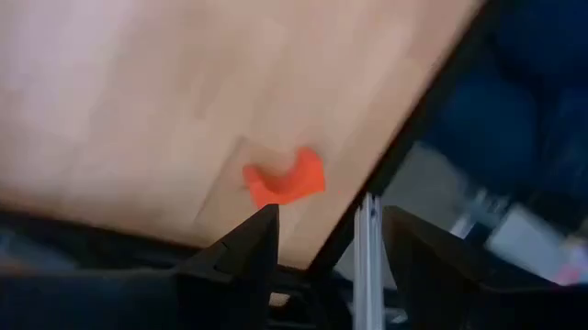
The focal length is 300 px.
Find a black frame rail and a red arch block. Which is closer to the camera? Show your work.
Black frame rail: pixel (414, 128), depth ≈ 29.9 cm
Red arch block: pixel (286, 179), depth ≈ 26.9 cm
Comparison: 26.9 < 29.9
Closer: red arch block
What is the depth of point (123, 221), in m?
0.237
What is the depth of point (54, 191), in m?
0.209
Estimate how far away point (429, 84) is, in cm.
28.7
